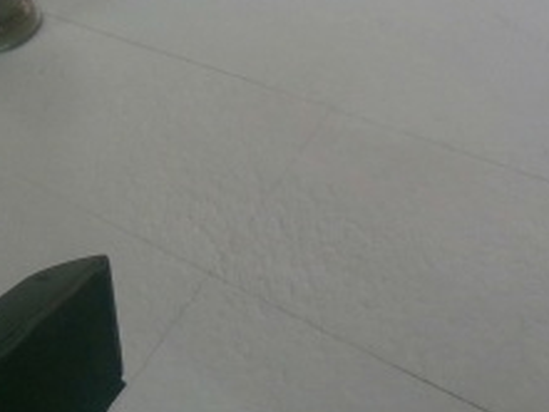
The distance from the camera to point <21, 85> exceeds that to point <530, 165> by 84 mm.
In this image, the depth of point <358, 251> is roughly 200 mm.
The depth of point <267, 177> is 229 mm.
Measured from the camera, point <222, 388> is 181 mm away.
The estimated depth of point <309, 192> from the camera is 220 mm.
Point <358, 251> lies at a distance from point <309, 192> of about 35 mm.
